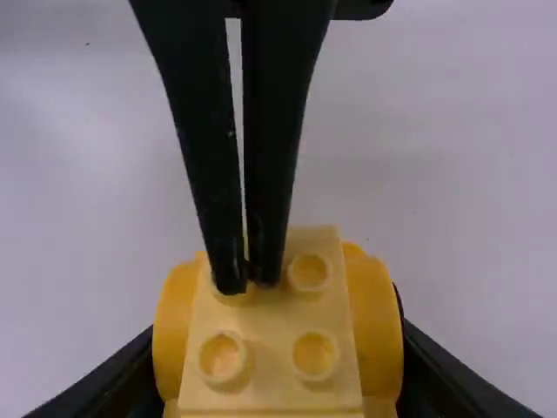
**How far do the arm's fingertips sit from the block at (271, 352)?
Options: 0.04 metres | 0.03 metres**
0.03 metres

